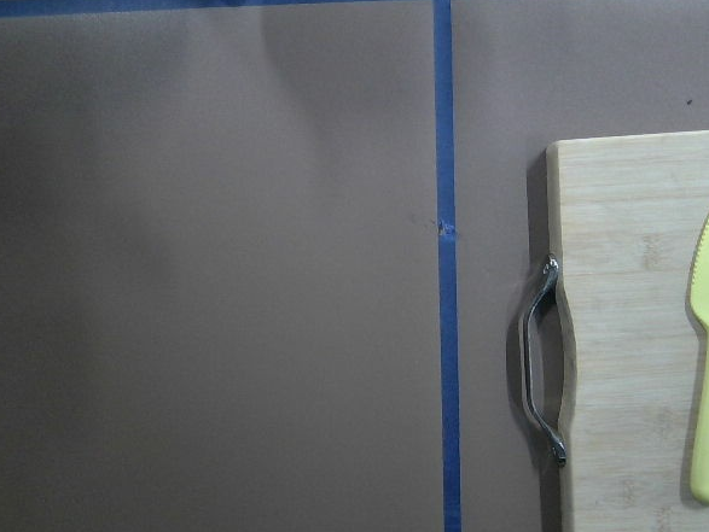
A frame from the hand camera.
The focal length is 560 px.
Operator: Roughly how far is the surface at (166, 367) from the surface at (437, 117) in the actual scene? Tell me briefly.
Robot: Roughly 21.1 cm in a straight line.
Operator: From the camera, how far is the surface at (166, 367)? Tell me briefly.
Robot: It's roughly 32.5 cm from the lens.
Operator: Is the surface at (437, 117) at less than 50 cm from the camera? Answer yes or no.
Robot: Yes.
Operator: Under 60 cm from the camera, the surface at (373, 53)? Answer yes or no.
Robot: Yes.
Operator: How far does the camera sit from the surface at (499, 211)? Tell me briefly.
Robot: About 31.8 cm.
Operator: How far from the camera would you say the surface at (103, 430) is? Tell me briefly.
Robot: Looks like 32.7 cm.
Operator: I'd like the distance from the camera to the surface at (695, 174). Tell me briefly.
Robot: 30.0 cm.
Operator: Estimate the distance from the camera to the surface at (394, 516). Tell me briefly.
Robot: That's 32.6 cm.
